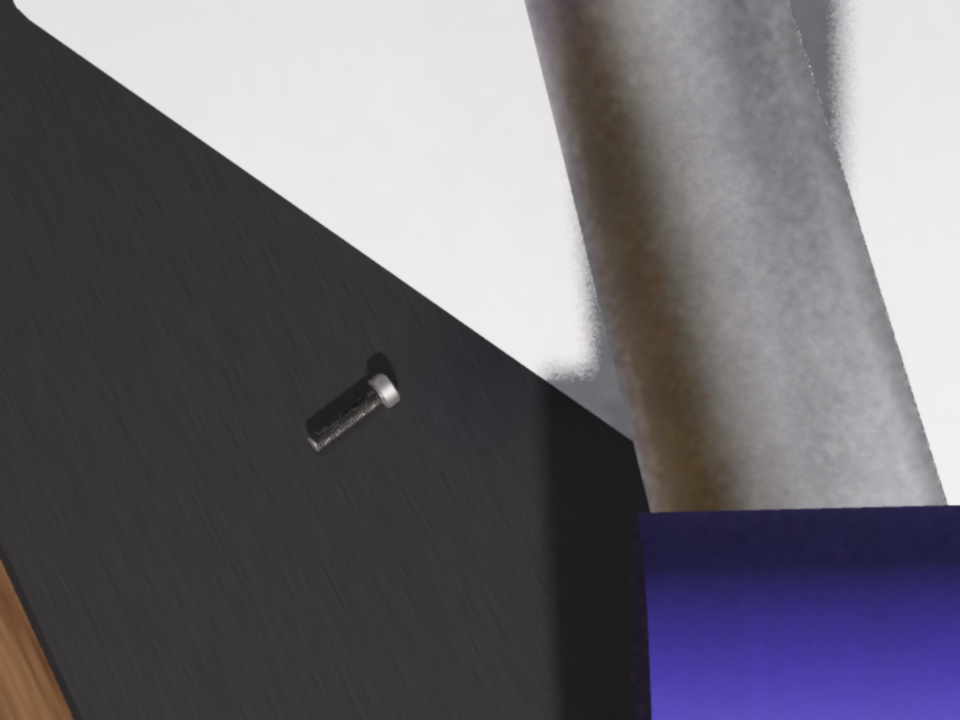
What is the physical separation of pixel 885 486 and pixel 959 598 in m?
0.040

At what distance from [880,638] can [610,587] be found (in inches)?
14.40

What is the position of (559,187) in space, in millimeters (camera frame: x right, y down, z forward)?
(22, -49, 1146)

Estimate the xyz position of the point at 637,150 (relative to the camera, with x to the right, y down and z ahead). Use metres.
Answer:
(0.033, -0.044, 0.856)

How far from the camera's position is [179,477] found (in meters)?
1.121

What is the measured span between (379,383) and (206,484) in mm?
55

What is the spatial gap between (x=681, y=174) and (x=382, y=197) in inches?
12.12

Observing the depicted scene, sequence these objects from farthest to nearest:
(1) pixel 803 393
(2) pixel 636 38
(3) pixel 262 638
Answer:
(3) pixel 262 638
(2) pixel 636 38
(1) pixel 803 393

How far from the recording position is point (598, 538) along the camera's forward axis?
111.6 centimetres

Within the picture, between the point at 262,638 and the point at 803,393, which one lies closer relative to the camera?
the point at 803,393

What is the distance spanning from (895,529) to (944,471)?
14.11 inches

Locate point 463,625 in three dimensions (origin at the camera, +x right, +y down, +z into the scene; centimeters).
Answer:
(-0.4, 7.2, 110.9)

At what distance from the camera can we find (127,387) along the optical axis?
1.128m

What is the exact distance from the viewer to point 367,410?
112.1cm

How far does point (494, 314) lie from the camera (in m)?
1.135

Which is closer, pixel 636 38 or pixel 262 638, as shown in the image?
pixel 636 38

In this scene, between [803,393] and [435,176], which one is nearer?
[803,393]

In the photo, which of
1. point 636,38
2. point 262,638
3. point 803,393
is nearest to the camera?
point 803,393

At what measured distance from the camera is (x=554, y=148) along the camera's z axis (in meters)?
1.149

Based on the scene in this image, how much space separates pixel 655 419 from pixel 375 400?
31.0 centimetres

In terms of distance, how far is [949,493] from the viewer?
44.12 inches

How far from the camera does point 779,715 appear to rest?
29.34 inches

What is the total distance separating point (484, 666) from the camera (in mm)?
1106
